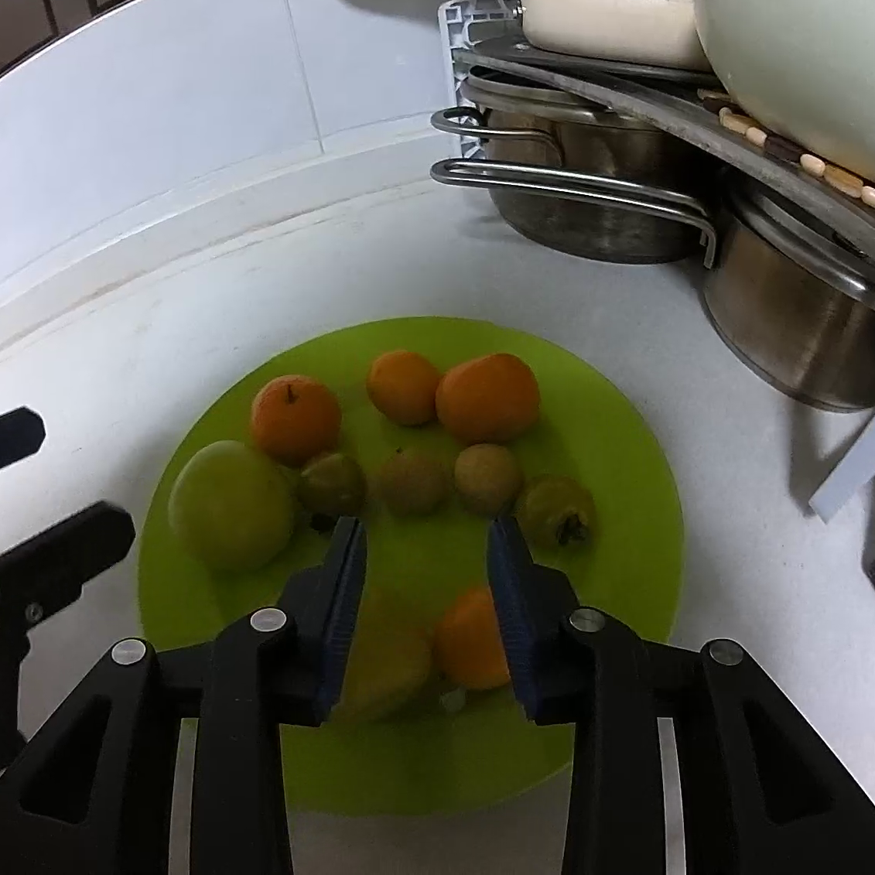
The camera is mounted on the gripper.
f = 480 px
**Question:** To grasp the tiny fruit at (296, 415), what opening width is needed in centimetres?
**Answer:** Around 3.9 cm

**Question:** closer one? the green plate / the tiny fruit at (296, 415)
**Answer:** The green plate

